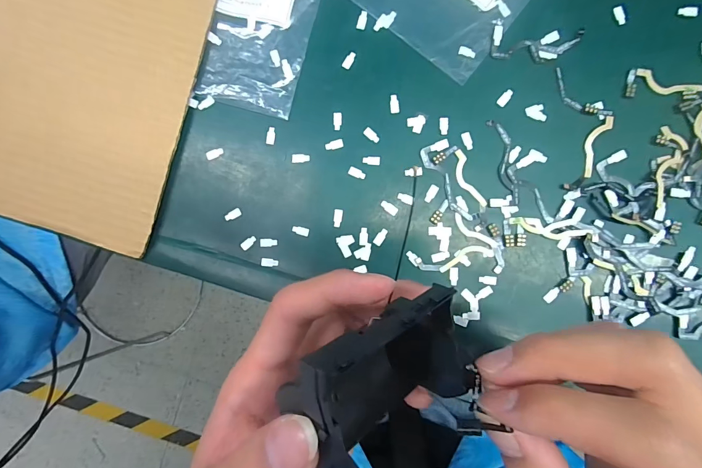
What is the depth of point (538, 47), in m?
0.219
